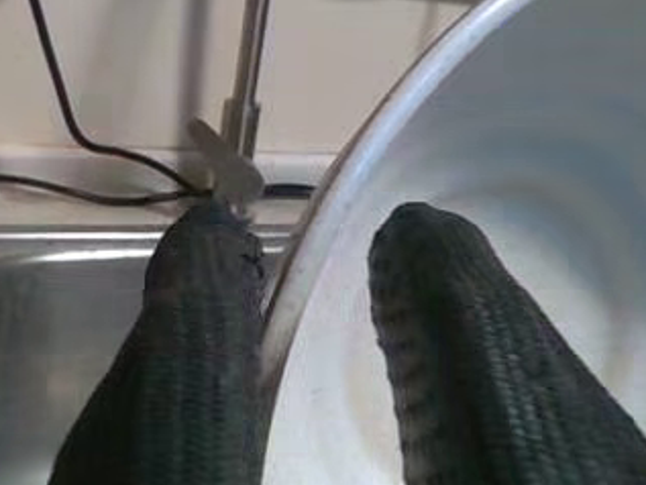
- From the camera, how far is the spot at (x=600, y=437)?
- 65 mm
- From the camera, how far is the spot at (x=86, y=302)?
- 514 mm
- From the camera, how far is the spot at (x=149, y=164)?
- 572 mm
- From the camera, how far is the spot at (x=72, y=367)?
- 518 mm
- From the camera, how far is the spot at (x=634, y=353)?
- 186 mm
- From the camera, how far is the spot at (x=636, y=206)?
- 174 mm
